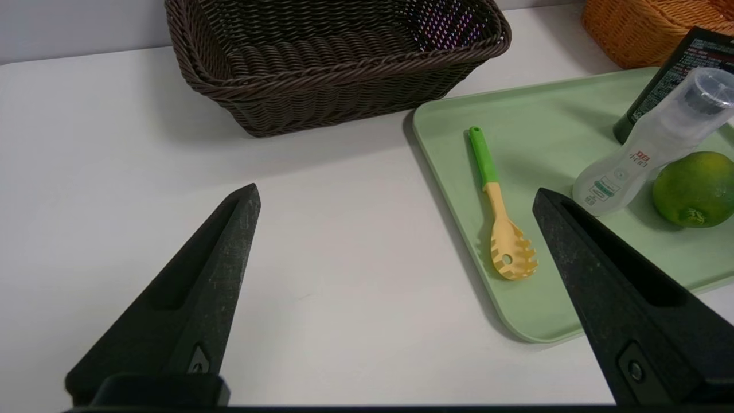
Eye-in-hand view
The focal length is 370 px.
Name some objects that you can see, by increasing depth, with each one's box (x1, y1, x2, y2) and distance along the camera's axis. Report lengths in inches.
clear plastic bottle: [572, 68, 734, 216], 9.6 in
green lime: [653, 151, 734, 228], 13.0 in
green tray: [413, 68, 734, 342], 16.3 in
dark brown wicker basket: [165, 0, 510, 137], 16.4 in

